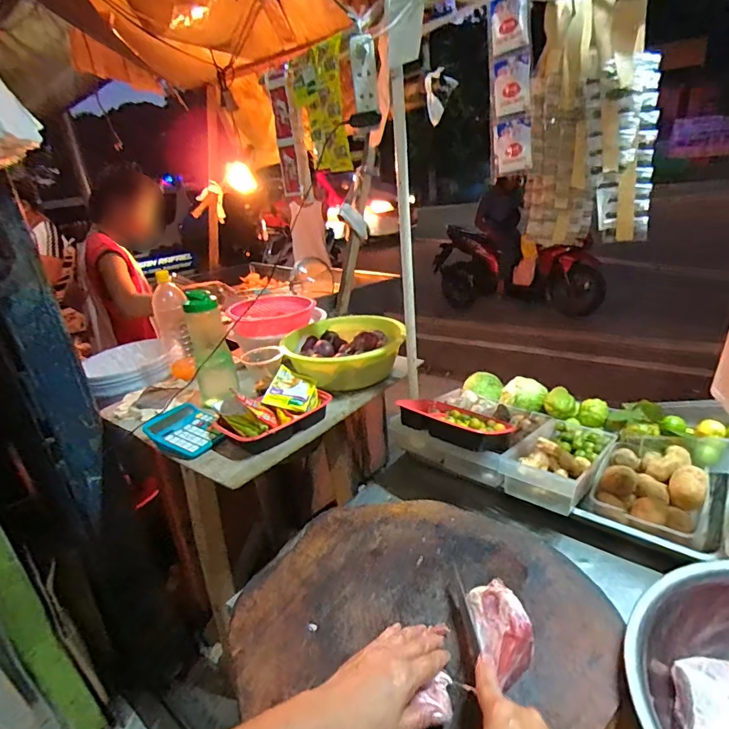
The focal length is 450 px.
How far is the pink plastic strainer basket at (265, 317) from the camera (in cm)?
128.8
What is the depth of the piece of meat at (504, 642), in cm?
49.3
